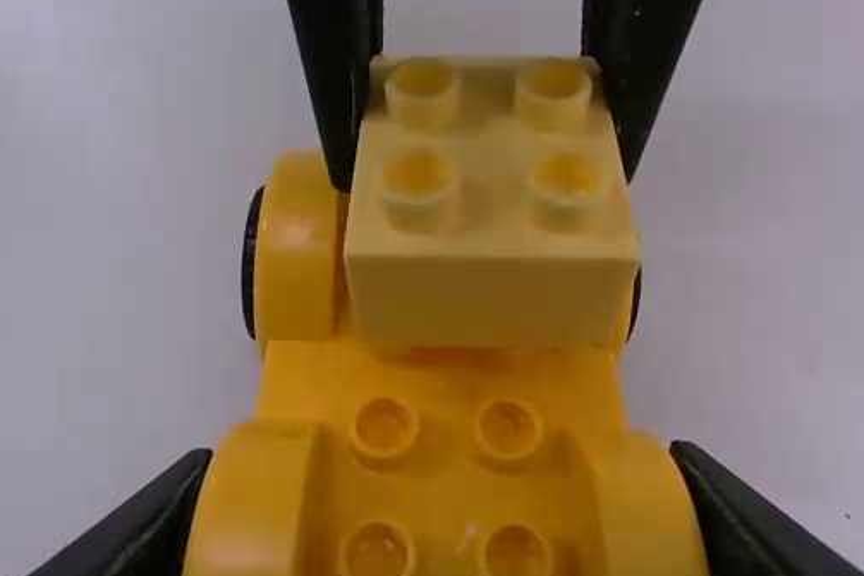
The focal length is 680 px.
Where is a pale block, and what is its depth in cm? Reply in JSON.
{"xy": [490, 257], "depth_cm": 7.6}
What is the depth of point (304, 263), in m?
0.096
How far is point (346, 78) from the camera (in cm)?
8.5
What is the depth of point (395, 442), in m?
0.086
